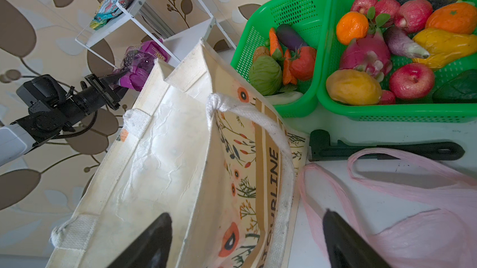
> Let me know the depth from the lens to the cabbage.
From the viewpoint of this photo, the cabbage is 45.6 cm away.
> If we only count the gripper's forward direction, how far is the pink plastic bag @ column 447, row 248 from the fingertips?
The along-axis distance from the fingertips to the pink plastic bag @ column 447, row 248 works out to 8.2 cm.
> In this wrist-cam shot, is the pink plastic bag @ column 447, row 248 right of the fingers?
Yes.
